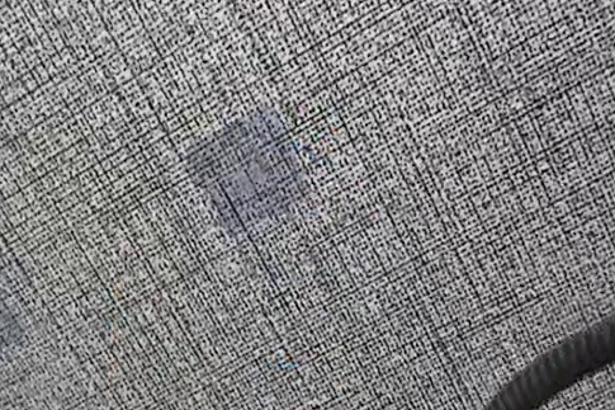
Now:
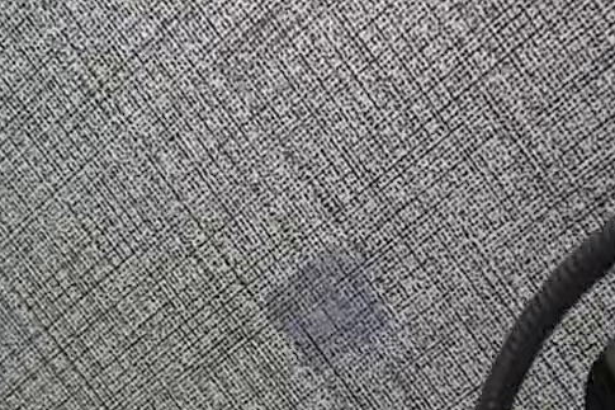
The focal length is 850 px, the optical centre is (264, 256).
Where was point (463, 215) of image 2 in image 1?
[401, 95]
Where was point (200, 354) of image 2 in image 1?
[111, 199]
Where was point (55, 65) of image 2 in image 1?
out of view
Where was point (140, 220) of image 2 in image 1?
[61, 44]
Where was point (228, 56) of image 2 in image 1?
out of view
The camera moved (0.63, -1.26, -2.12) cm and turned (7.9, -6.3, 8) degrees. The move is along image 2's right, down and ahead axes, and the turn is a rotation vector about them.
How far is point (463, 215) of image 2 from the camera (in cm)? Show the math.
In image 1: (401, 95)
Lens distortion: small, but non-square pixels can throw off triangulation
Depth by eye ≈ 57.0 cm
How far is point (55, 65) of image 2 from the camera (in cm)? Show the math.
In image 1: out of view, so can't triangulate
Depth by eye ≈ 58.9 cm
